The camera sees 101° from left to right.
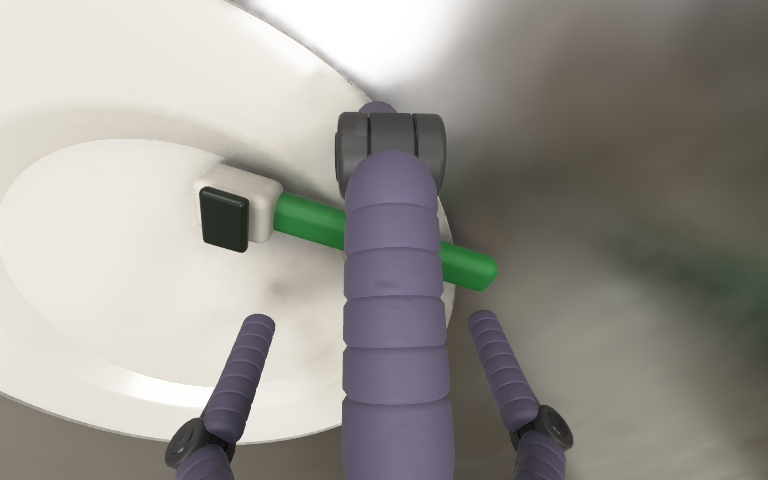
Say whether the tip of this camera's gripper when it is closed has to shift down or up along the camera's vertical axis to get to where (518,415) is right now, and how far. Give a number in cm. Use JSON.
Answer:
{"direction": "down", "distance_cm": 4.7}

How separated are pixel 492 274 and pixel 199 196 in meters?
0.109

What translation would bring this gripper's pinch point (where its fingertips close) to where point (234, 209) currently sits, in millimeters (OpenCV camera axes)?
(-45, -22, -25)

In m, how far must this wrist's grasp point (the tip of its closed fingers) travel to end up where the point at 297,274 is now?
0.047

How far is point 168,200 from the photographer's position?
13.2 centimetres

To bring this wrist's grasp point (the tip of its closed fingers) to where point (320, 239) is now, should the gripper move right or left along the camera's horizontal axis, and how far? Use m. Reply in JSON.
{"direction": "left", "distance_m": 0.021}

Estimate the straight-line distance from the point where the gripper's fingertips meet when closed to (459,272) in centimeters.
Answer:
3.4

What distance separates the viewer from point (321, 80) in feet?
0.332

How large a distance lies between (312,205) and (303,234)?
12mm

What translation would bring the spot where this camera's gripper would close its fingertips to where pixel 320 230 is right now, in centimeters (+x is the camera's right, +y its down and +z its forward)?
(-2.0, -1.6, -0.9)

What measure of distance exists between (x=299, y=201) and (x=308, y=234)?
13 millimetres

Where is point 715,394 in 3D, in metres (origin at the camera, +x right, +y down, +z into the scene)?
(0.268, 0.125, 0.259)

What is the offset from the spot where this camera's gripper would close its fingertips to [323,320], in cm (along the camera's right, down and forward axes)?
(-2.9, 3.2, 4.6)

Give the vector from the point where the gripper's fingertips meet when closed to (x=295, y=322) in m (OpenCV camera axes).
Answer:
(-0.045, 0.033, 0.046)

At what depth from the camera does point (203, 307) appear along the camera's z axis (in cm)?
16.6

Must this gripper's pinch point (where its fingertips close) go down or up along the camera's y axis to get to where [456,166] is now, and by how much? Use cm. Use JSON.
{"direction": "up", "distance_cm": 4.4}

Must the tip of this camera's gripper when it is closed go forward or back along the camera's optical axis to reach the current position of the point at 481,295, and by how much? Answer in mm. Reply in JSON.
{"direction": "forward", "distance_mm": 50}

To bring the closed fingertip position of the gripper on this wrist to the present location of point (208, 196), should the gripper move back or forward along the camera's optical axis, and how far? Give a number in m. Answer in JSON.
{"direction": "back", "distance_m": 0.027}

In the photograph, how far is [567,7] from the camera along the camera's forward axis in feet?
0.353

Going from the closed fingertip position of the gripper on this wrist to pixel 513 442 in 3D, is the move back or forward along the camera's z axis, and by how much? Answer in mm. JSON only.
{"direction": "back", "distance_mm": 20}
